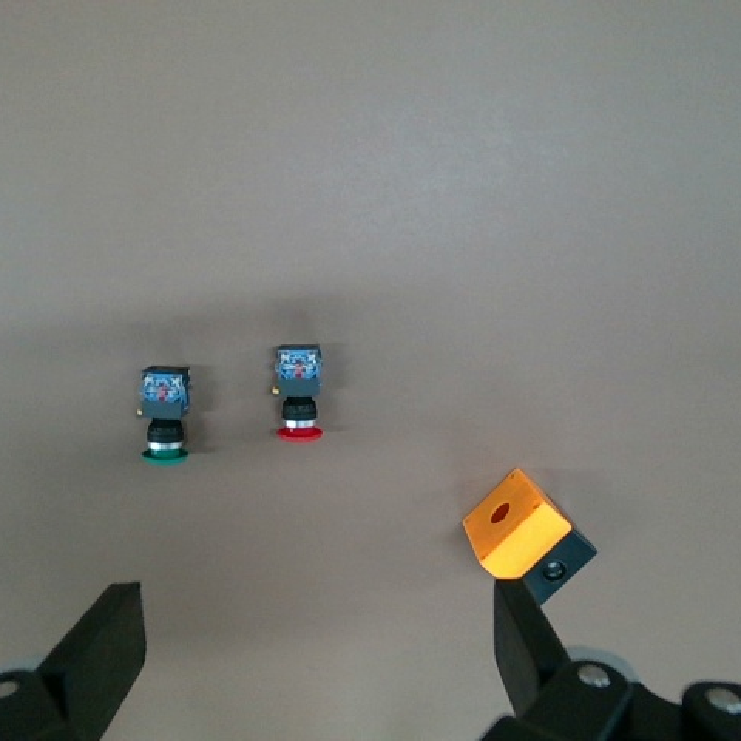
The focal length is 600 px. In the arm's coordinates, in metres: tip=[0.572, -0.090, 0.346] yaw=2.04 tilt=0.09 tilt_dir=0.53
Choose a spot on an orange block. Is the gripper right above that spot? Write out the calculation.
Orange block: pixel (514, 525)
Where the gripper would land: (339, 359)
Error right in the picture ≈ 0.138 m
Error up in the picture ≈ -0.123 m
Picture right, in the arm's axes = (cos(yaw), sin(yaw)) = (cos(2.04), sin(2.04)) = (-0.452, 0.892)
Picture up, in the arm's axes = (-sin(yaw), cos(yaw)) = (-0.892, -0.452)
Move = error right × picture right + error up × picture up = 0.138 × (-0.452, 0.892) + (-0.123) × (-0.892, -0.452) = (0.047, 0.179) m
Target = tip + move = (0.572, -0.090) + (0.047, 0.179) = (0.619, 0.089) m
Length of the move = √(0.047² + 0.179²) = 0.185 m
Lined up (within 0.02 m)? 0.185 ≥ 0.02, so no
